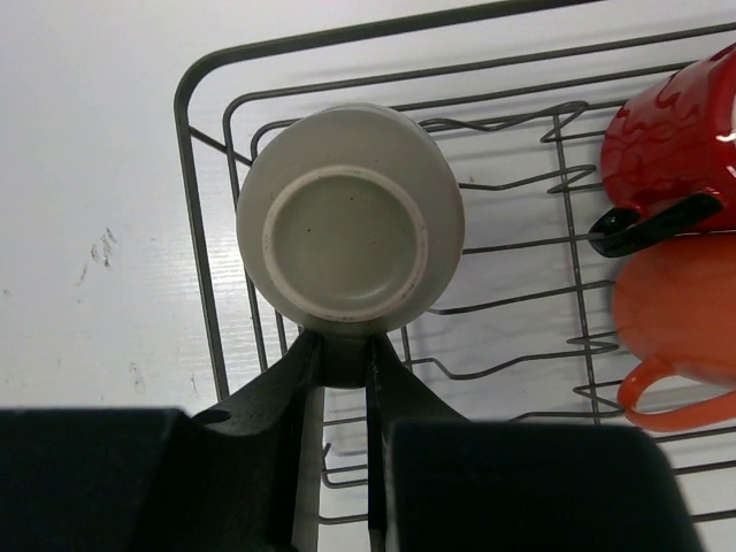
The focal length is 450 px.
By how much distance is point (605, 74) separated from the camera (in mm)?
283

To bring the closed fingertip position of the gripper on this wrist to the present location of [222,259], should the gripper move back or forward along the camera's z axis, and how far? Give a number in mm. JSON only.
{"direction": "forward", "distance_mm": 144}

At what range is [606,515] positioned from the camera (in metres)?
0.029

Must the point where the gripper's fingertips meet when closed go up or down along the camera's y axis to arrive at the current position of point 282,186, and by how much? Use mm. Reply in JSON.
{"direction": "up", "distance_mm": 40}

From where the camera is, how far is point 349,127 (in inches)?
4.18

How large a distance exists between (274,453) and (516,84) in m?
0.288

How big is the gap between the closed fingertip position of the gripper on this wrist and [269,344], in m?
0.159

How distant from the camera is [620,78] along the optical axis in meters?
0.283

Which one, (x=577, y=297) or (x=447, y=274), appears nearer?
(x=447, y=274)

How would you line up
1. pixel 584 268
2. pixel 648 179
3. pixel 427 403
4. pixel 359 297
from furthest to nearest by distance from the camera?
pixel 584 268 > pixel 648 179 > pixel 359 297 > pixel 427 403

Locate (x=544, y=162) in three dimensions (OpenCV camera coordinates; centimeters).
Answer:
(11.4, -7.4, 28.7)

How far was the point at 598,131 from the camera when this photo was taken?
0.277 m

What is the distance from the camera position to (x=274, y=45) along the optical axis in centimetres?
17.7

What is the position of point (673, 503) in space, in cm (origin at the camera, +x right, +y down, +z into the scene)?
(2.0, 1.5, 3.0)

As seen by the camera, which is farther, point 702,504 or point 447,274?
point 702,504

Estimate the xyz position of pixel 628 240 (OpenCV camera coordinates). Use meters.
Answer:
(0.131, -0.019, 0.224)

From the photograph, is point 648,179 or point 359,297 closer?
point 359,297

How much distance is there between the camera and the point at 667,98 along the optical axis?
0.708ft

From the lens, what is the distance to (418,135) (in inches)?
4.44

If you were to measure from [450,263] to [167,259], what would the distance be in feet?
0.761

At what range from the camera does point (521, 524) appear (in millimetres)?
29

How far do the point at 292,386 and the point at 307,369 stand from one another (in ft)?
0.038

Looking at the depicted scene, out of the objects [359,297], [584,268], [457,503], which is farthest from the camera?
[584,268]

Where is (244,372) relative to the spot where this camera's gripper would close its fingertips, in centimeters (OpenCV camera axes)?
(-7.5, 4.4, 14.8)

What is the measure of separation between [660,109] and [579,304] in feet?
0.404

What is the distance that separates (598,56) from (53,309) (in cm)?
39.1

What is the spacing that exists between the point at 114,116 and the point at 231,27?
95mm
